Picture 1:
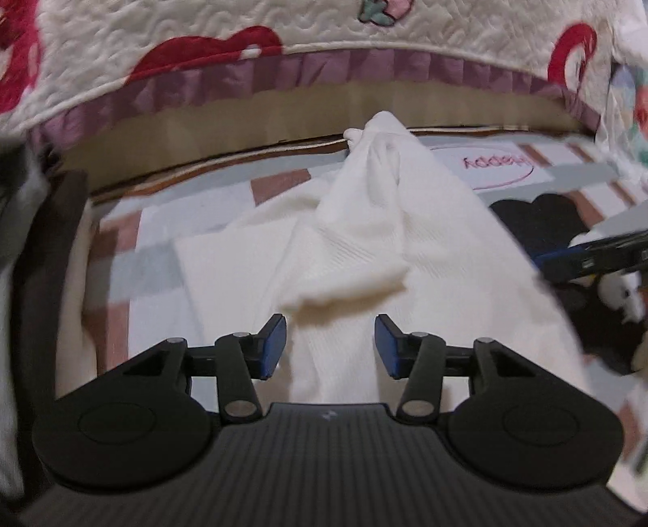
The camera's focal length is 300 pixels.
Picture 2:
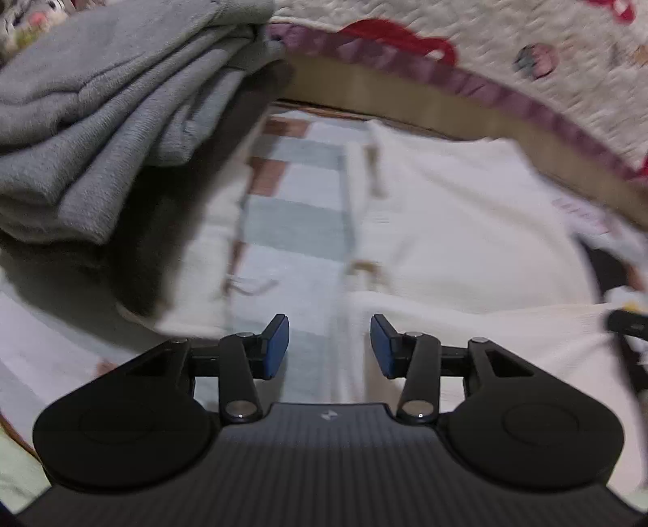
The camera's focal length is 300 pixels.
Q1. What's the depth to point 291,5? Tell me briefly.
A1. Roughly 31.3 centimetres.

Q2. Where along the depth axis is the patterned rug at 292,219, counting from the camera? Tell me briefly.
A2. 29.4 centimetres or so.

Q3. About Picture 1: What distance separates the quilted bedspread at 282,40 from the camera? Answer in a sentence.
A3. It's 28.8 centimetres away.

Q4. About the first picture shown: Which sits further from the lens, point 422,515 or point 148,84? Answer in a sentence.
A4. That's point 148,84.

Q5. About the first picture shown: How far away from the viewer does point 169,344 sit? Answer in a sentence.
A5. It's 8.8 centimetres away.

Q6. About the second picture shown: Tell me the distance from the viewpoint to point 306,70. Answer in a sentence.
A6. Its depth is about 40.8 centimetres.

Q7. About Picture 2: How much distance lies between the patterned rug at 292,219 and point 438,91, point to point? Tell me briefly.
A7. Around 33.1 centimetres.

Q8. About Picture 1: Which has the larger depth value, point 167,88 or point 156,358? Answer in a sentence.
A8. It would be point 167,88.

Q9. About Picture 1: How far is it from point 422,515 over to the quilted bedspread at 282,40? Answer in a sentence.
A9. I'd say 40.0 centimetres.

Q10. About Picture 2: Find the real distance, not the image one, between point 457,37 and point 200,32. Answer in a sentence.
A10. That's roughly 37.9 centimetres.

